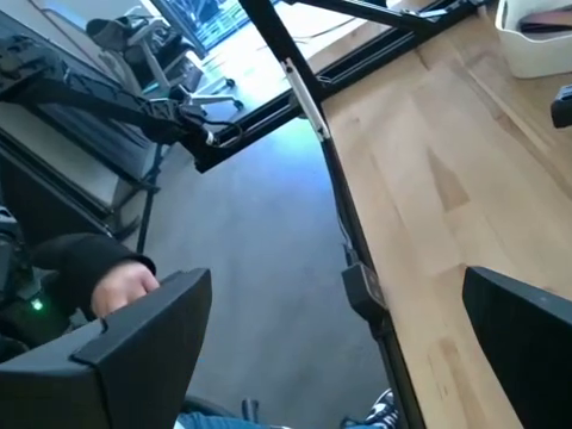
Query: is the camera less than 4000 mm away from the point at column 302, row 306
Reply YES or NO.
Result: YES
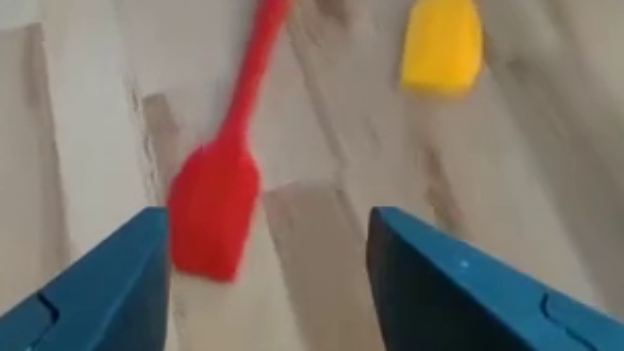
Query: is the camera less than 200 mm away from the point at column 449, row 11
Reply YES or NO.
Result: NO
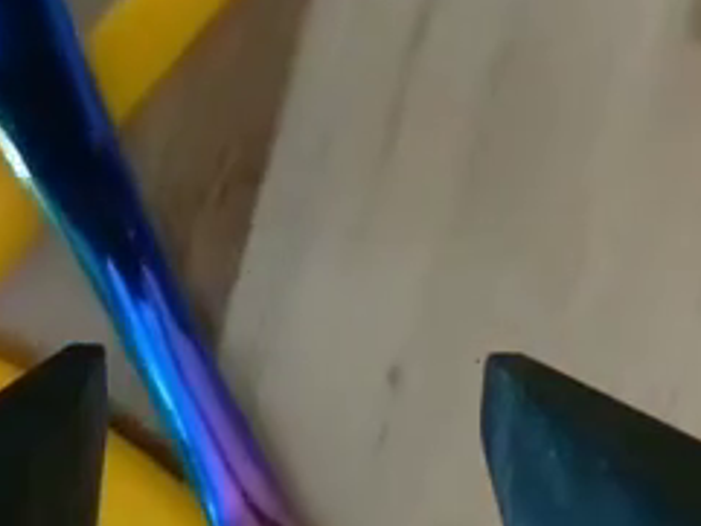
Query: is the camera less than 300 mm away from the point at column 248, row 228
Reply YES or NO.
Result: YES
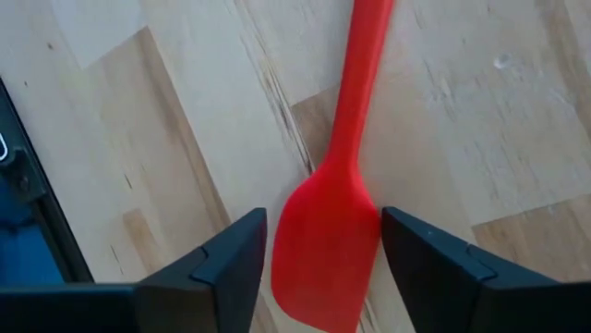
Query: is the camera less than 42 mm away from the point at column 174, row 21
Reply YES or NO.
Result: NO
